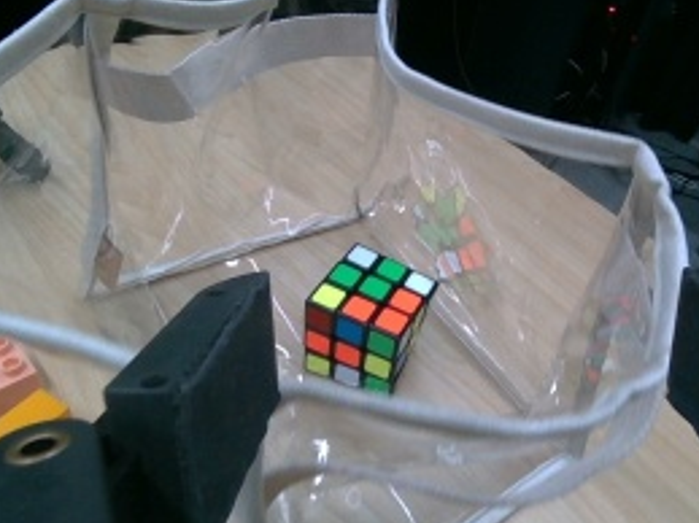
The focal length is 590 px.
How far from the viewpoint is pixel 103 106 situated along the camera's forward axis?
262 millimetres

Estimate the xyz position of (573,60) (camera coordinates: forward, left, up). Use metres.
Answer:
(1.794, -0.712, 0.640)

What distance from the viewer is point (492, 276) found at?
0.433 meters

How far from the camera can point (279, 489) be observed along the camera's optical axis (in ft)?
0.981

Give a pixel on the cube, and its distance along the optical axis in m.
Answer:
(371, 314), 0.312 m

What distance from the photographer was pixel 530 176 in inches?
21.45

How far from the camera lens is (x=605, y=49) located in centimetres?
188.6

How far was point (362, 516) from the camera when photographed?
0.957 ft

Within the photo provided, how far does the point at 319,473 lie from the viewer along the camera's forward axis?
0.306m

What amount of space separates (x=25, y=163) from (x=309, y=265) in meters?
0.218

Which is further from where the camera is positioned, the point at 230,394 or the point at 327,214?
the point at 327,214

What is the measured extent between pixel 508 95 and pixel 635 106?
74.4 centimetres

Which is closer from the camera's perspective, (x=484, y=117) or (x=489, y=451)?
(x=484, y=117)

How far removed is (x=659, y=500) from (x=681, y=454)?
4.0 centimetres

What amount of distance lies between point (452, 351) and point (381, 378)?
68 mm

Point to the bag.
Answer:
[190,211]

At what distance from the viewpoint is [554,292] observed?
42.8cm

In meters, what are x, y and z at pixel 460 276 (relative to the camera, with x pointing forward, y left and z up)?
(0.428, -0.082, -0.011)
